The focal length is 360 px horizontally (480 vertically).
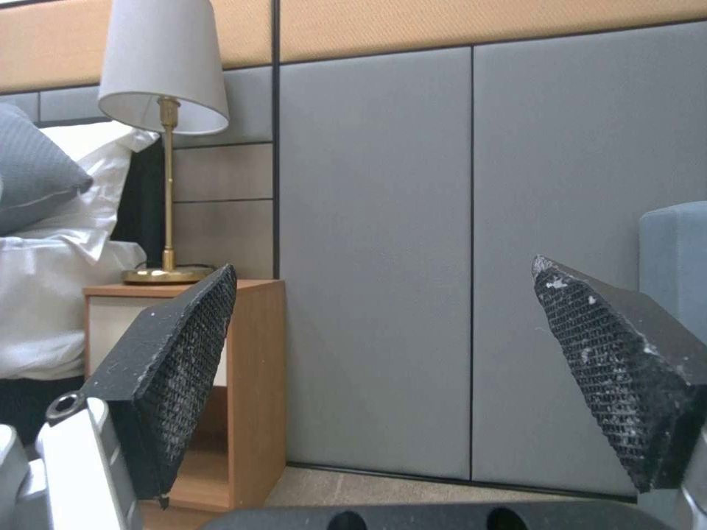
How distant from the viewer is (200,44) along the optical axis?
0.91 meters

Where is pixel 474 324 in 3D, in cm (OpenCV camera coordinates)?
(33.0, 12.5, 97.4)

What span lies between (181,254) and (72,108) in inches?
21.51

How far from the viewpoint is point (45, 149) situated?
837mm

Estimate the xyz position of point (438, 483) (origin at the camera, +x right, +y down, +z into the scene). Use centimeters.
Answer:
(24.0, 46.6, 100.4)

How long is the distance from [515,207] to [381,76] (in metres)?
0.44

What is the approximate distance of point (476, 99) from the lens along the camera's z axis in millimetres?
916

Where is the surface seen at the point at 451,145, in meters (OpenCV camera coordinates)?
(0.255, -0.233, 0.936)

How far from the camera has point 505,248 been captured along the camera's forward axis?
94.6 cm

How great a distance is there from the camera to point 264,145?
106.9 centimetres

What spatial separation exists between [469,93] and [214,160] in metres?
0.76

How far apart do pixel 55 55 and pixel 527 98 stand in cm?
148.3

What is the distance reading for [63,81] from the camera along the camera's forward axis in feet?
3.92

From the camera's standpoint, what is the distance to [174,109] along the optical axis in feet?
3.14

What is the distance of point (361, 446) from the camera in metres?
1.05

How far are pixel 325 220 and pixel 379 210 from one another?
0.16m

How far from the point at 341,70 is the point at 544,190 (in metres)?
0.59

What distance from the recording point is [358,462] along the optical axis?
3.446 ft
